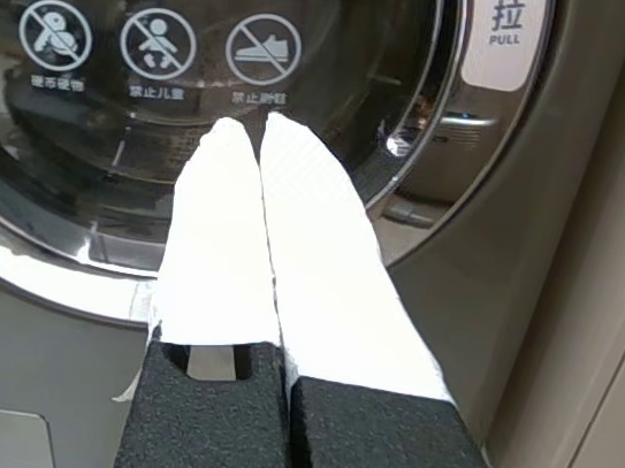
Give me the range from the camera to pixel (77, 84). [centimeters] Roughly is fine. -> 52 centimeters
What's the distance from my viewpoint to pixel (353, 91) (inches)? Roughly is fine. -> 22 inches
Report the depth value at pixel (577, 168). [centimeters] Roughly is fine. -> 61 centimeters
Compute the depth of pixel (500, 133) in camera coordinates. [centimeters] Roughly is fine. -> 57 centimeters
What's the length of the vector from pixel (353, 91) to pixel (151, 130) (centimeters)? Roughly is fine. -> 15 centimeters
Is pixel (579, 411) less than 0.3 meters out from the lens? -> no
